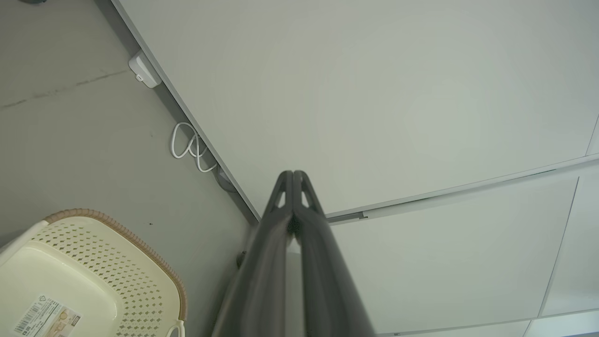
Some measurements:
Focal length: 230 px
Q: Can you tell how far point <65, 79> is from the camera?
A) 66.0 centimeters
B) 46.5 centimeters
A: B)
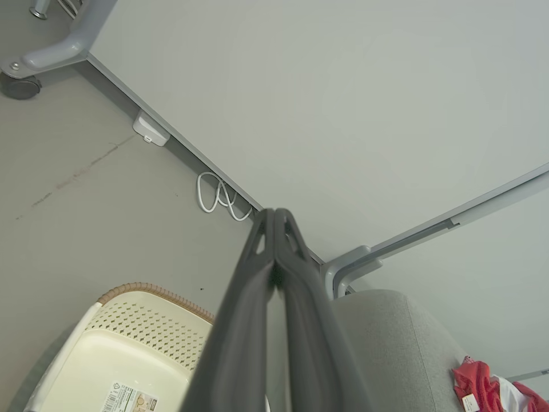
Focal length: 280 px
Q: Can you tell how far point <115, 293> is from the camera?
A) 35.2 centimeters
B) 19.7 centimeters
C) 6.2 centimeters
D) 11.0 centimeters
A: A)
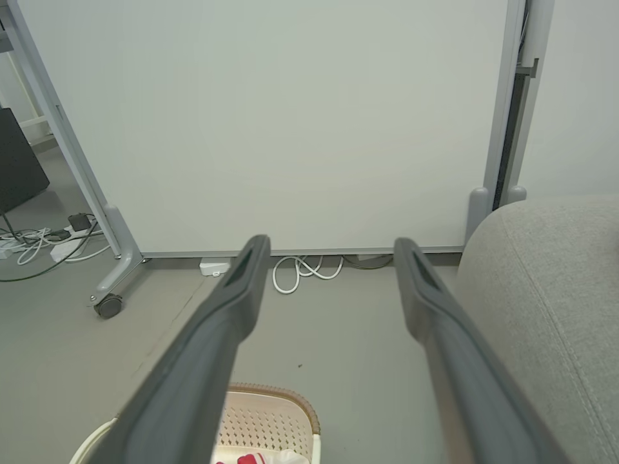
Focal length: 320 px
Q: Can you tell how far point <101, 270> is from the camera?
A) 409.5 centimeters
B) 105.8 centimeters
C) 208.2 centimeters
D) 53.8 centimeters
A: B)
